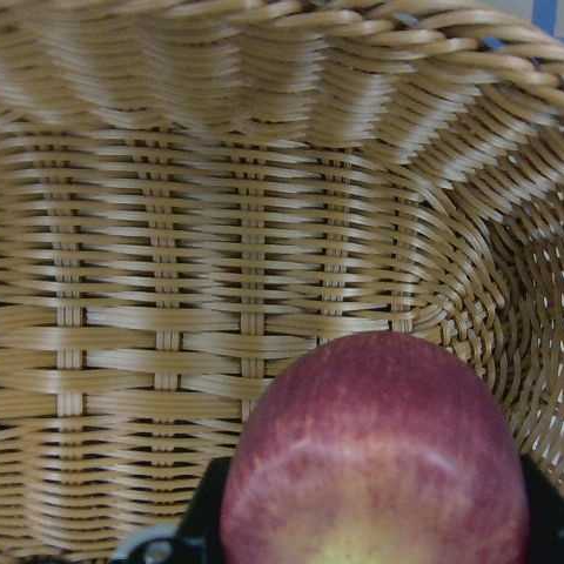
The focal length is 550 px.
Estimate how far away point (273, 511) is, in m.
0.12
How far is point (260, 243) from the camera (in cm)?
20.5
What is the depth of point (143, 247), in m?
0.20
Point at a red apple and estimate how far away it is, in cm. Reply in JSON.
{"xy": [377, 457], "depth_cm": 12.1}
